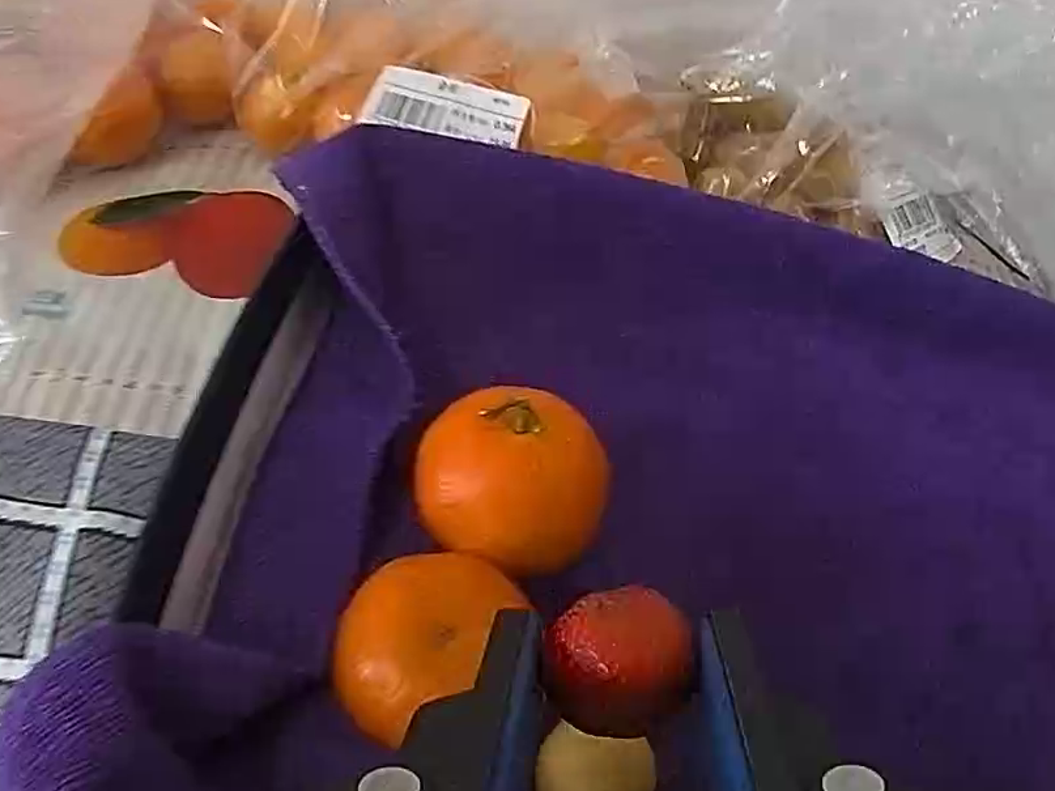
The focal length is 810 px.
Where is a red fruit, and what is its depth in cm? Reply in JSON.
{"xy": [617, 651], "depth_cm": 10.7}
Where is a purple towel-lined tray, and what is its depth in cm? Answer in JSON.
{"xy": [872, 450], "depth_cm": 23.2}
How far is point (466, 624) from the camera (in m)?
0.139
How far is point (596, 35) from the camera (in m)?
0.276
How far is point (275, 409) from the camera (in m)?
0.180
